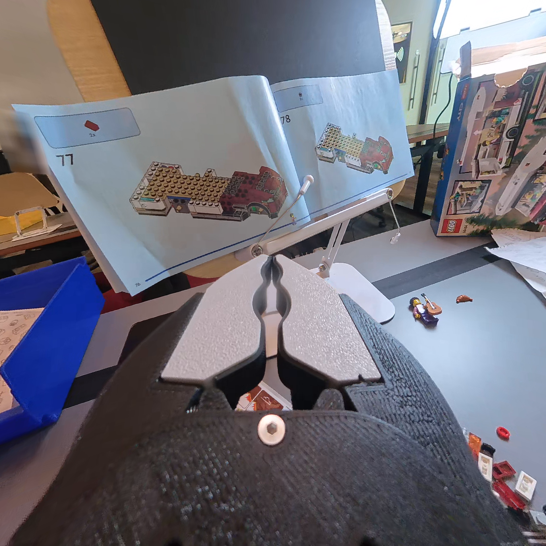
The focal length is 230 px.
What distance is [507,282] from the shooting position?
342 millimetres

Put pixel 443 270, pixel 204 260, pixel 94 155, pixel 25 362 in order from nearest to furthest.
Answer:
pixel 94 155, pixel 204 260, pixel 25 362, pixel 443 270

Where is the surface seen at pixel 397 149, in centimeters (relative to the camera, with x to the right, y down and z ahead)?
(15.9, -15.7, 29.2)

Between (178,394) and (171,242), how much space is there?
15.2 cm

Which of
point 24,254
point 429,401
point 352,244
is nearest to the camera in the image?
point 429,401

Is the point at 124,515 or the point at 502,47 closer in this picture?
the point at 124,515

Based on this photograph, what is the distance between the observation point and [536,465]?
178 mm

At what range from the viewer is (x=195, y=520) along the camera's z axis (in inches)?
1.51

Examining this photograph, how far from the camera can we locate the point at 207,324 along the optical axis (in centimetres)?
8.1

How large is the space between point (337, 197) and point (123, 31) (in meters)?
0.216

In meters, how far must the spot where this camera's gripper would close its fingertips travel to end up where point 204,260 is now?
0.084

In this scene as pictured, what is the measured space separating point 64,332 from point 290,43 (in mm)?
448

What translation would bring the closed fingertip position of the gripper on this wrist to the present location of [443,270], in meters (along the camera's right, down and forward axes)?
(0.289, 0.005, 0.245)

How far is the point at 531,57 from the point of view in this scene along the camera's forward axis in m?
0.391

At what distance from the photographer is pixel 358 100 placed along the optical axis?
25.4 centimetres

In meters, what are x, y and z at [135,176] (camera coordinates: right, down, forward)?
(-0.101, -0.071, 0.167)

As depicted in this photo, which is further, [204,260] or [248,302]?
[204,260]

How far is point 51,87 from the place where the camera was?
119.40 inches

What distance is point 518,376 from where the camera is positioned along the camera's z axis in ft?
0.766

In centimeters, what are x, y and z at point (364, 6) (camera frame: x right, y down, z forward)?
(9.8, -28.6, 24.6)

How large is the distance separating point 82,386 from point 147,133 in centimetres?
34.3

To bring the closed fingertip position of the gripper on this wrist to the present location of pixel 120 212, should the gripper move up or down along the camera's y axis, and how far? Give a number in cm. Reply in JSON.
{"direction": "up", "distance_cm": 3.5}

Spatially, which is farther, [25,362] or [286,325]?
[25,362]

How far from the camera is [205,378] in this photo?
6.4cm

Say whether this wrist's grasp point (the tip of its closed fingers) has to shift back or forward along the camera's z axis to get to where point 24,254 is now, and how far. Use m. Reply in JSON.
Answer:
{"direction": "forward", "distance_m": 1.225}

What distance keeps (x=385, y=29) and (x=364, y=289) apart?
331mm

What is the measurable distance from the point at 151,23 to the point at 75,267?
0.391 meters
